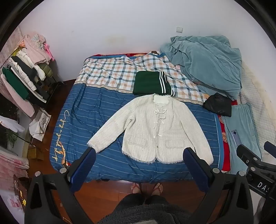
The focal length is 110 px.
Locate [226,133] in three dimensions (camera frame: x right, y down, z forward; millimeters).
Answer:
(701, 125, 609)

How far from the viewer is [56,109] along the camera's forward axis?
148.5 centimetres

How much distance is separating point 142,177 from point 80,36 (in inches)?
65.19

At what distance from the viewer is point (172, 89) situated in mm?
806

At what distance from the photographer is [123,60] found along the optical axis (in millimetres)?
1062

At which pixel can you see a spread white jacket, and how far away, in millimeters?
[155,127], 677 millimeters

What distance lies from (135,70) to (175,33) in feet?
2.146

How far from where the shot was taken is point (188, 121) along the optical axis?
68.0 cm

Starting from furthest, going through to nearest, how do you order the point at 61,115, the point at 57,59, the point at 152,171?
the point at 57,59 > the point at 61,115 > the point at 152,171

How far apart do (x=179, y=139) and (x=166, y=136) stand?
8.9 centimetres

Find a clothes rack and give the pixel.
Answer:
[26,77]

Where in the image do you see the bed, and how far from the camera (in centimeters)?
(82, 106), 79.7 centimeters

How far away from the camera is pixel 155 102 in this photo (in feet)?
2.505

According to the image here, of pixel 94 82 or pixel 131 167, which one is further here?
pixel 94 82

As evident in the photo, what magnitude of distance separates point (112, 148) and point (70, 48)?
5.080ft

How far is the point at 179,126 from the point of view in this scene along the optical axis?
0.673 metres

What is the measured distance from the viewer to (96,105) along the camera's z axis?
2.601 feet

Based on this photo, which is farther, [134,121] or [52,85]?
[52,85]

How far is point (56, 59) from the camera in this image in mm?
1250

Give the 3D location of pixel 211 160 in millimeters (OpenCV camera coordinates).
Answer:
(496, 283, 532)
